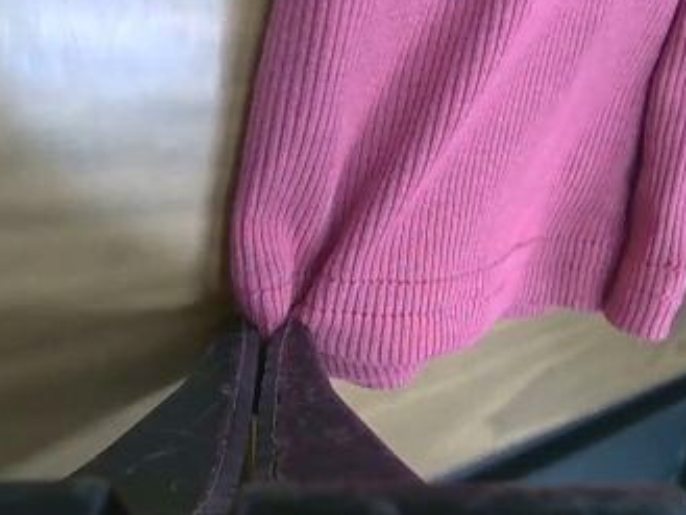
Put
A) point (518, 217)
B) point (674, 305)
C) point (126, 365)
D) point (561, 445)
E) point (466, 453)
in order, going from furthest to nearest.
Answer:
1. point (561, 445)
2. point (466, 453)
3. point (674, 305)
4. point (518, 217)
5. point (126, 365)

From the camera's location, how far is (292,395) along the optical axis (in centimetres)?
10.5

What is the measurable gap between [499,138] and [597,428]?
17.5cm

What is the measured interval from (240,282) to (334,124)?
3.1cm

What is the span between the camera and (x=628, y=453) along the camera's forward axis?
1.084 feet

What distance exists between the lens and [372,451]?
0.284 feet

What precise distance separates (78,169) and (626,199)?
0.13 meters

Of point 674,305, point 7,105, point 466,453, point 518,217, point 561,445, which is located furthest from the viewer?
point 561,445

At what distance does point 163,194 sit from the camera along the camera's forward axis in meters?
0.12

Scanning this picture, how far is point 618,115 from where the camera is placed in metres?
0.18

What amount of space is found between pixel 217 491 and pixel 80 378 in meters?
0.06

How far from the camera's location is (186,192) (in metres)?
0.13

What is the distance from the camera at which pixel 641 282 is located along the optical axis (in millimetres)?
194

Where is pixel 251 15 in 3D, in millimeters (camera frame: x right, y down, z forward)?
(-14, -36, 120)

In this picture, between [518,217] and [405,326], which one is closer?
[405,326]

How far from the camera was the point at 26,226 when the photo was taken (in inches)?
4.41

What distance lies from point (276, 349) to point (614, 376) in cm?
18.8

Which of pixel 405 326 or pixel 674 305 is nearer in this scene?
pixel 405 326

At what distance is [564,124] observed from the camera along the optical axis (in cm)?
17.1

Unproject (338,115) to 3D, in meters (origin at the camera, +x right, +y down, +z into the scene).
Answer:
(-0.001, -0.023, 0.130)

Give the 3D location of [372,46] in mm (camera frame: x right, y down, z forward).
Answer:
(5, -33, 130)

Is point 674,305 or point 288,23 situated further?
point 674,305

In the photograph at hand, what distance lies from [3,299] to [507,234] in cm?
10.2
